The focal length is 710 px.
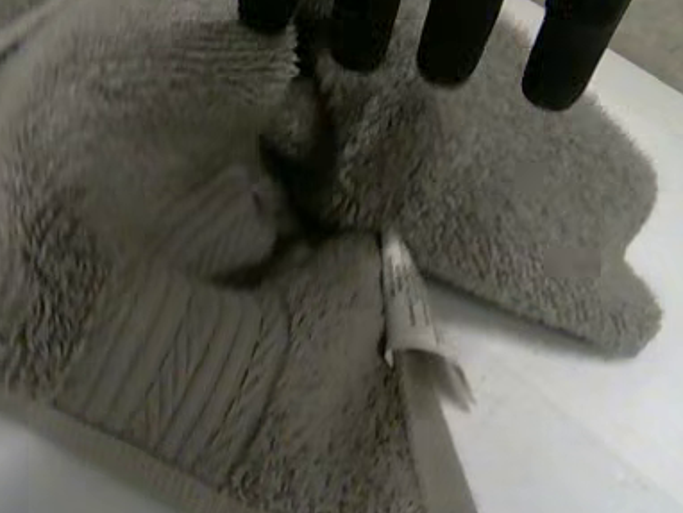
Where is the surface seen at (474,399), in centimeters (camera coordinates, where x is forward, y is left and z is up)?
(20.9, -3.8, -4.1)

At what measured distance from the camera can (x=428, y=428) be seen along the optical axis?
0.189 m

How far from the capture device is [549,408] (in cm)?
22.2

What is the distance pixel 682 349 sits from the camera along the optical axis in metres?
0.289

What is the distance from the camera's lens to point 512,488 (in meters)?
0.189

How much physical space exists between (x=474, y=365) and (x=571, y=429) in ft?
0.111

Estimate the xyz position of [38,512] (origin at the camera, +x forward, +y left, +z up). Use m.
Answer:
(0.132, 0.060, -0.051)

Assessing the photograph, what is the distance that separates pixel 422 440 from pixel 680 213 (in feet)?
0.920

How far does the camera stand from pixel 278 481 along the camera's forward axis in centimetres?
16.2

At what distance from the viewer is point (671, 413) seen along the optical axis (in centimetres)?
25.1

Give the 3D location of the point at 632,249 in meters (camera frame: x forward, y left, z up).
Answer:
(0.339, -0.131, 0.003)

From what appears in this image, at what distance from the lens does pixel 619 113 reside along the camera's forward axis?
51.5cm

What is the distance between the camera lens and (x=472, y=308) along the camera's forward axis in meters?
0.243

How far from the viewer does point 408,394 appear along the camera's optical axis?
7.60 inches
